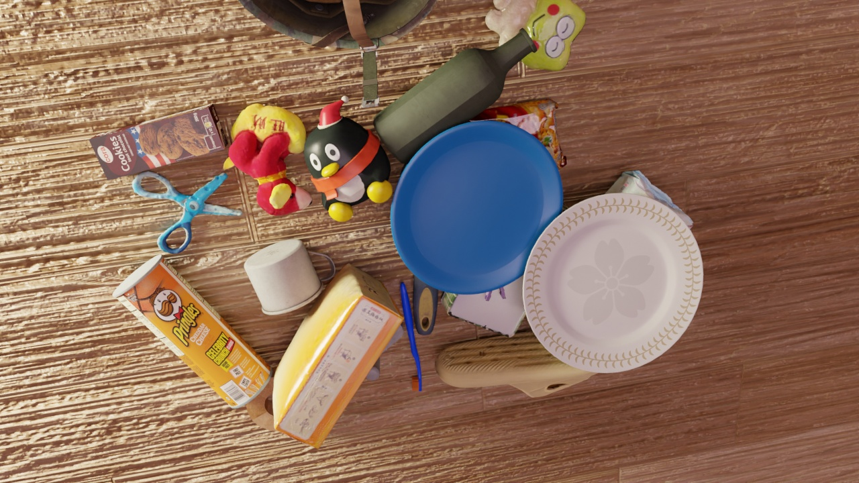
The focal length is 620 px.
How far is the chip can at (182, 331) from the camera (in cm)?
80.8
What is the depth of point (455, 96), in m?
0.70
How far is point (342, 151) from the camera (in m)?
0.69
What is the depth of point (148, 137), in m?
0.72
